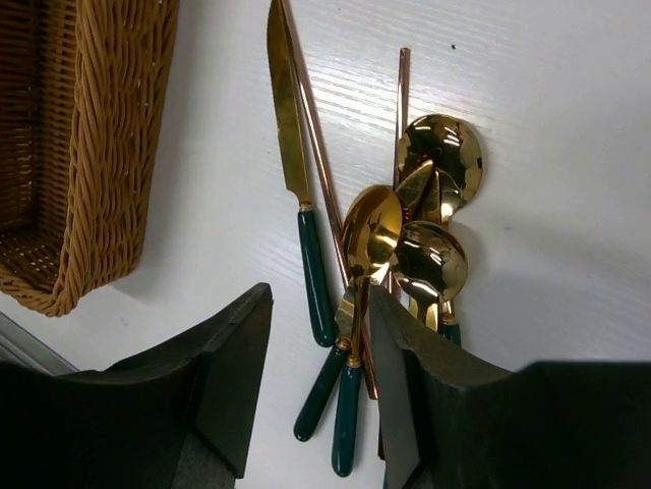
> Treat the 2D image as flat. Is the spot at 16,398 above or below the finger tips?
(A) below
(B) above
A
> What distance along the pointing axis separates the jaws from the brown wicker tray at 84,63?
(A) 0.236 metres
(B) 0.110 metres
B
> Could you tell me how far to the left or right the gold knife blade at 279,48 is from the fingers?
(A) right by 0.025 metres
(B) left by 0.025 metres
B
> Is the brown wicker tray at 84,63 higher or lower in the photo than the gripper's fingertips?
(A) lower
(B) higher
B
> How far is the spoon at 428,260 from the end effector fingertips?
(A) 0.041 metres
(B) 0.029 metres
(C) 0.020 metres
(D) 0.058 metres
D
